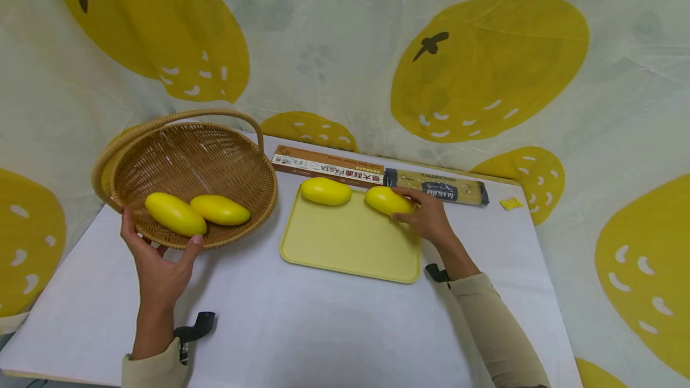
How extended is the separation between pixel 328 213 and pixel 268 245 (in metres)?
0.150

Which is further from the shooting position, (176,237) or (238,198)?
(238,198)

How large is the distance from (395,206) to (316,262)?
22.5 cm

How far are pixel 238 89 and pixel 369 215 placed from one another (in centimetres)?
43.3

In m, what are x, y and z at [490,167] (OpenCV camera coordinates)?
(0.423, -0.080, 0.705)

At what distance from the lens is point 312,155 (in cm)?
63.7

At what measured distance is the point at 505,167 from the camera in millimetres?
698

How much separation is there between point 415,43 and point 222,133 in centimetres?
42.8

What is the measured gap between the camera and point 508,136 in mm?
600

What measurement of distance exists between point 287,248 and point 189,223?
192 millimetres

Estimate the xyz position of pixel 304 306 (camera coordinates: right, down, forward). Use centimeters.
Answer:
(-6.4, 23.4, 46.9)

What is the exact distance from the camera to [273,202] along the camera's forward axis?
0.475 m

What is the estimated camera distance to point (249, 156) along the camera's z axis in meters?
0.542

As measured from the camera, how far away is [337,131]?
2.128 ft

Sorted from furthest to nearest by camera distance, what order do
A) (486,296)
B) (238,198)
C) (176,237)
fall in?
(238,198) > (176,237) > (486,296)

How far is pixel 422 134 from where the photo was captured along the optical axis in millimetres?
618

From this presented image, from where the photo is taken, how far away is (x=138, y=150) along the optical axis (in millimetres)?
474

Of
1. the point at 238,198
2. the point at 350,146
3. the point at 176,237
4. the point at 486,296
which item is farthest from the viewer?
the point at 350,146

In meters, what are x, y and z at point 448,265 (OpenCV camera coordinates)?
(0.205, 0.150, 0.475)

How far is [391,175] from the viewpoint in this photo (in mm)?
637

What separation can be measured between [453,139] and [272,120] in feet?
1.487

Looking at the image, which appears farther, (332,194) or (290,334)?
(332,194)

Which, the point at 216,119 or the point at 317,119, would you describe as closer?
the point at 317,119
